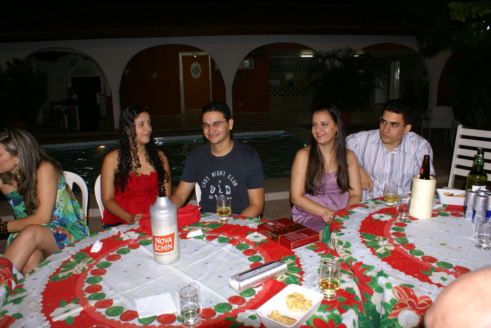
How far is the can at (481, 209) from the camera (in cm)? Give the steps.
Edge pixels: (480, 192), (475, 223)
Physical span ≈ 14.2 cm
Apparent span = √((480 - 475)² + (223 - 192)²) = 31 px
Focal length ≈ 370 px
Distance from the camera = focal length · physical span / apparent span = 370 · 14.2 / 31 = 169.5 cm
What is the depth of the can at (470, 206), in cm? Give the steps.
Edge pixels: (471, 189), (467, 219)
Physical span ≈ 13.9 cm
Apparent span = √((471 - 467)² + (219 - 189)²) = 30 px
Distance from the camera = focal length · physical span / apparent span = 370 · 13.9 / 30 = 171.4 cm
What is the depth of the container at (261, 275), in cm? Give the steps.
Edge pixels: (230, 287), (284, 262)
Physical span ≈ 19.7 cm
Apparent span = √((284 - 230)² + (287 - 262)²) = 60 px
Distance from the camera = focal length · physical span / apparent span = 370 · 19.7 / 60 = 121.5 cm
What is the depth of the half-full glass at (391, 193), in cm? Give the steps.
Edge pixels: (390, 182), (390, 206)
Physical span ≈ 12.7 cm
Apparent span = 206 - 182 = 24 px
Distance from the camera = focal length · physical span / apparent span = 370 · 12.7 / 24 = 195.8 cm
